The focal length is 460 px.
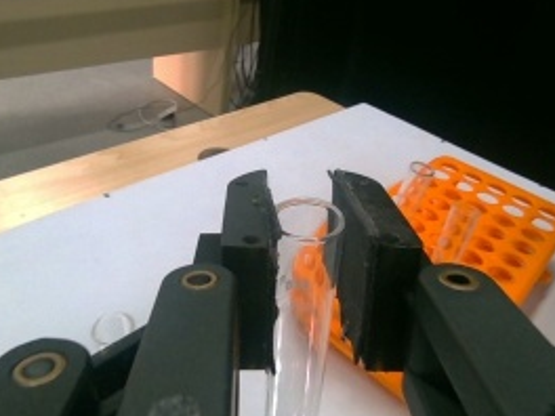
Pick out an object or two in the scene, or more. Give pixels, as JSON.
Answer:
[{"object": "clear test tube", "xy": [299, 307]}]

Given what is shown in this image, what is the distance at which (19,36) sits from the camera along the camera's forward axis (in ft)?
4.309

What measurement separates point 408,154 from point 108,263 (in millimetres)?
363

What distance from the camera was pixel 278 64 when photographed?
1.461 m

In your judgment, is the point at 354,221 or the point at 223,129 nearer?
the point at 354,221

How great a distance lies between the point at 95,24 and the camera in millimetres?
1451

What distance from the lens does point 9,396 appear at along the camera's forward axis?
0.054m

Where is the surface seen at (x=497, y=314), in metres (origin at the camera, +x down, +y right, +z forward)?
(0.016, 0.032, 0.069)

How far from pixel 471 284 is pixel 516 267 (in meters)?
0.281

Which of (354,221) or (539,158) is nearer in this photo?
(354,221)

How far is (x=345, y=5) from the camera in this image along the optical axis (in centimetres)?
137.5

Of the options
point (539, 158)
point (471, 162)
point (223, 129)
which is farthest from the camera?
point (539, 158)

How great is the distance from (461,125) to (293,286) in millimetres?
1229

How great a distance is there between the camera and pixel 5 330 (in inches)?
10.76

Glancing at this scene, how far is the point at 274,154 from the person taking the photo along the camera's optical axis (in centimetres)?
49.8

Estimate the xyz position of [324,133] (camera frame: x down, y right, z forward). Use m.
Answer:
(-0.090, 0.057, 0.555)

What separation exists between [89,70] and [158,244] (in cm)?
219.8

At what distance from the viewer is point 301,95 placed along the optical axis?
0.694 meters
